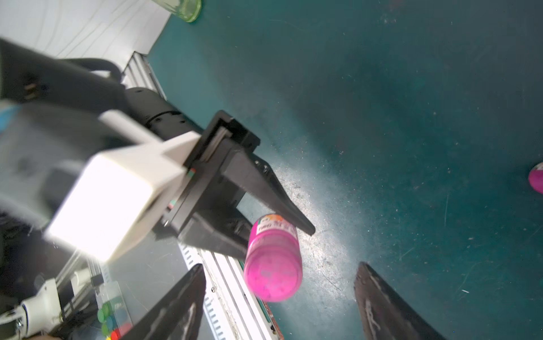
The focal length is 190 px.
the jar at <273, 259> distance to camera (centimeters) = 11
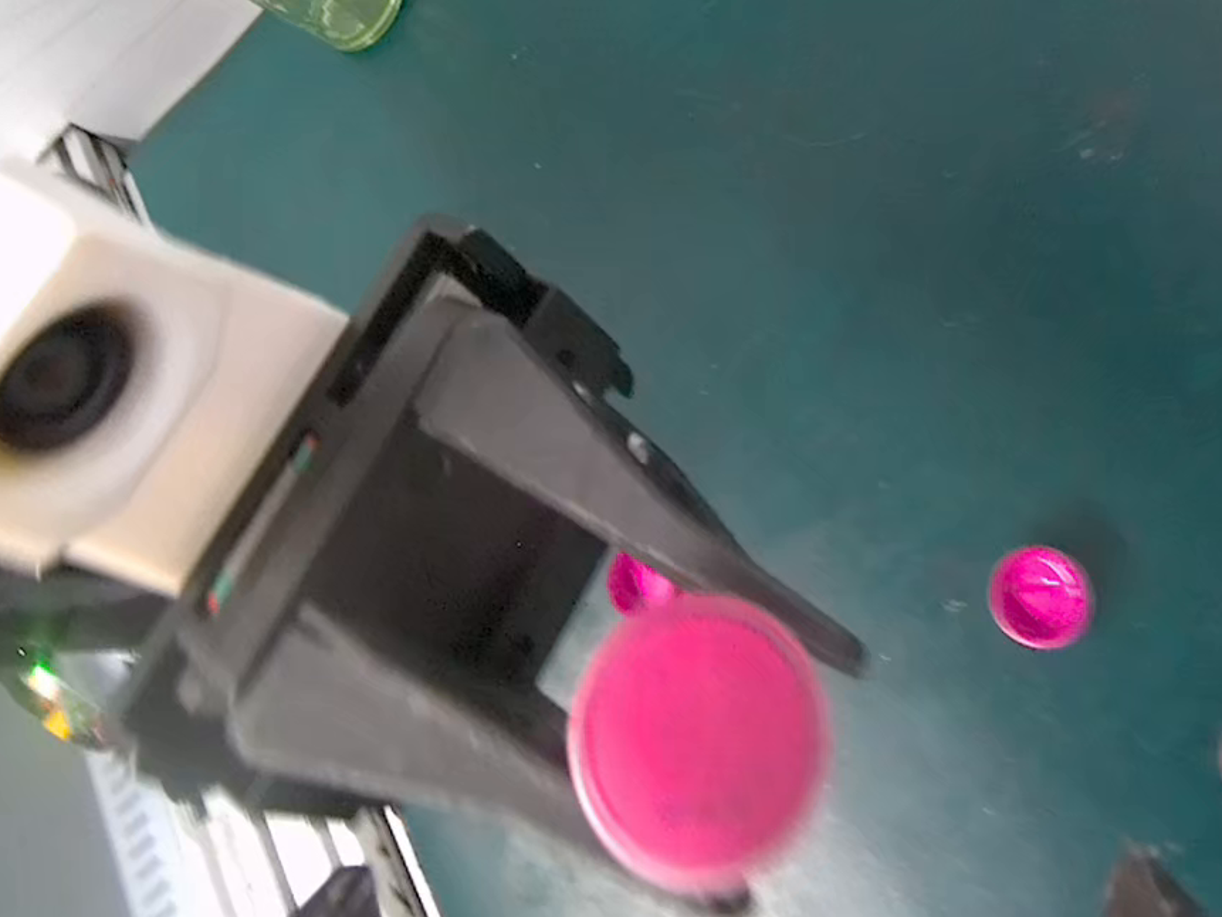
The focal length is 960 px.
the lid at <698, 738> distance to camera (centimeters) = 12
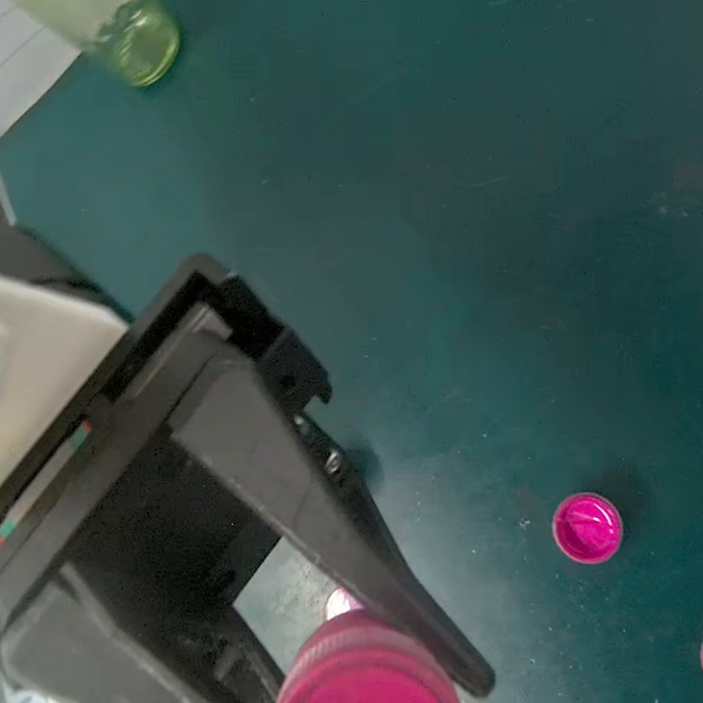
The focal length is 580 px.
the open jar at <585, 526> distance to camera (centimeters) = 30
